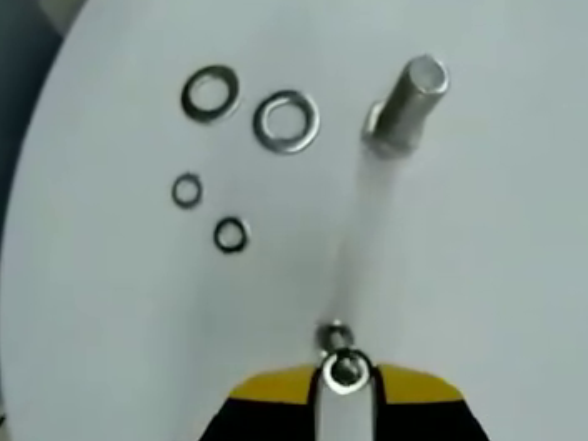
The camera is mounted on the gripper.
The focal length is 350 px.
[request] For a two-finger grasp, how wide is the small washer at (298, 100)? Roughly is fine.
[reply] The physical width of the small washer at (298, 100) comes out to 0.03 meters.
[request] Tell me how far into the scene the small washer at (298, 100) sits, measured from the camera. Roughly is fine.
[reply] Relative to the camera, the small washer at (298, 100) sits at a depth of 0.18 meters.
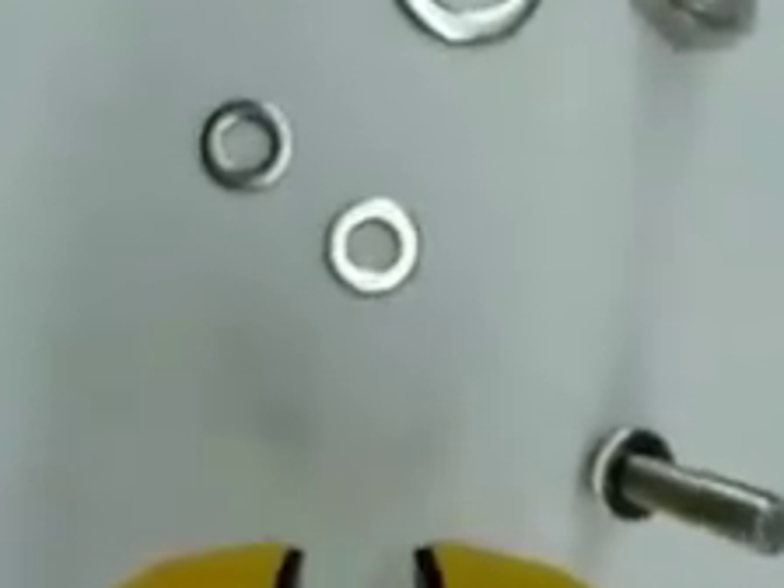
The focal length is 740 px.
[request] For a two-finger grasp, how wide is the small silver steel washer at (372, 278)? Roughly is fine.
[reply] The physical width of the small silver steel washer at (372, 278) comes out to 0.02 meters.
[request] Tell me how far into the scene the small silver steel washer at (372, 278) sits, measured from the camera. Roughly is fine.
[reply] Relative to the camera, the small silver steel washer at (372, 278) sits at a depth of 0.15 meters.
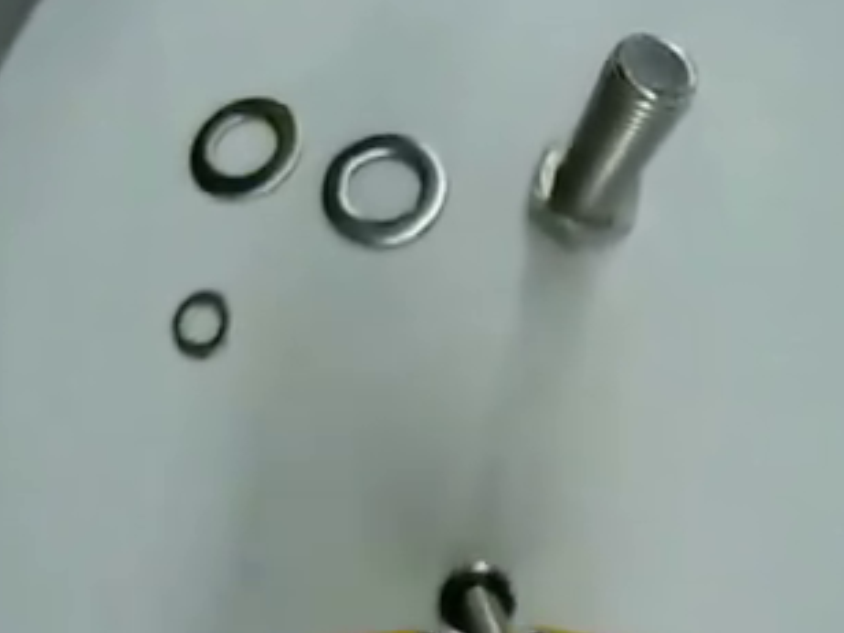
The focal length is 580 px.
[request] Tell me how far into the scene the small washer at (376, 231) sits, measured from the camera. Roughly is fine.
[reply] Relative to the camera, the small washer at (376, 231) sits at a depth of 0.16 meters.
